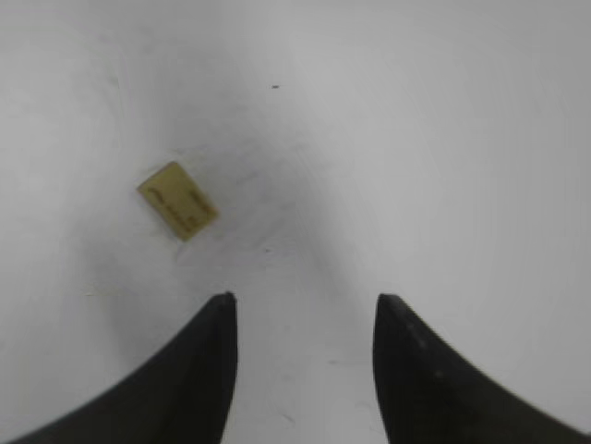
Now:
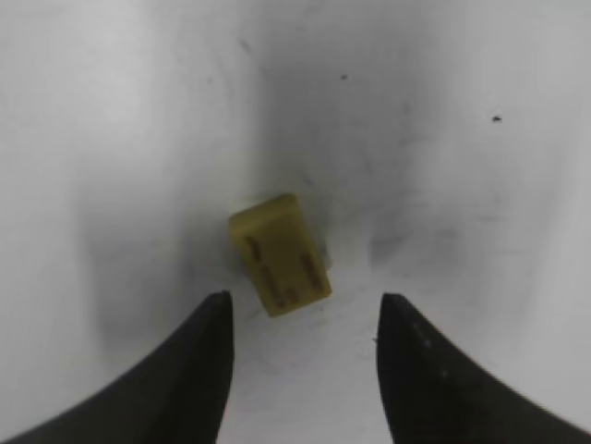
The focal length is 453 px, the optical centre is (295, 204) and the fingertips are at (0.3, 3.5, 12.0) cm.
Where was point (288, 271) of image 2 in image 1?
[184, 205]
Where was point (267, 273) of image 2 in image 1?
[171, 210]
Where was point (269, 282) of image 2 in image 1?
[174, 215]
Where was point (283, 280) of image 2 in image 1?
[184, 213]
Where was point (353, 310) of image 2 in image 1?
[238, 224]
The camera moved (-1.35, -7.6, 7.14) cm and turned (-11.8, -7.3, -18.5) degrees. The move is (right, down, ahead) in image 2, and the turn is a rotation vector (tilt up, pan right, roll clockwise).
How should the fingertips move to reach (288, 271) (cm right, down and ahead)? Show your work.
In image 1: (184, 205)
Lens distortion: small
Corrected for the turn = (184, 205) rotated by (11.8, 7.3, 18.5) degrees = (261, 86)
Shift in y = 86 - 271 = -185 px
Pixels from centre = 86 - 204 = -118 px
Depth = (focal length * move down - pixels from centre * move ahead) / shift = (453 * (-7.6) - (-118) * 7.14) / (-185) = (-3442.8 - (-842.52)) / (-185) = -2600.28 / (-185) = 14.1 cm
Right of the camera = (x - centre x) * depth / focal length = (288 - 295) * 14.1 / 453 = -0.2 cm
Down from the camera = (y - centre y) * depth / focal length = (271 - 204) * 14.1 / 453 = 2.1 cm
Offset = (right, down, depth) - fingertips = (-0.2, 2.1, 14.1) - (0.3, 3.5, 12.0) = (-0.5, -1.4, 2.1) cm
Is that point where the fingertips would close? no
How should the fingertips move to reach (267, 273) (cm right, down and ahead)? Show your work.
In image 1: (171, 210)
Lens distortion: small
Corrected for the turn = (171, 210) rotated by (11.8, 7.3, 18.5) degrees = (248, 87)
Shift in y = 87 - 273 = -186 px
Pixels from centre = 87 - 204 = -117 px
Depth = (focal length * move down - pixels from centre * move ahead) / shift = (453 * (-7.6) - (-117) * 7.14) / (-186) = (-3442.8 - (-835.38)) / (-186) = -2607.42 / (-186) = 14.0 cm
Right of the camera = (x - centre x) * depth / focal length = (267 - 295) * 14.0 / 453 = -0.9 cm
Down from the camera = (y - centre y) * depth / focal length = (273 - 204) * 14.0 / 453 = 2.1 cm
Offset = (right, down, depth) - fingertips = (-0.9, 2.1, 14.0) - (0.3, 3.5, 12.0) = (-1.2, -1.4, 2.0) cm
Is that point where the fingertips would close? no
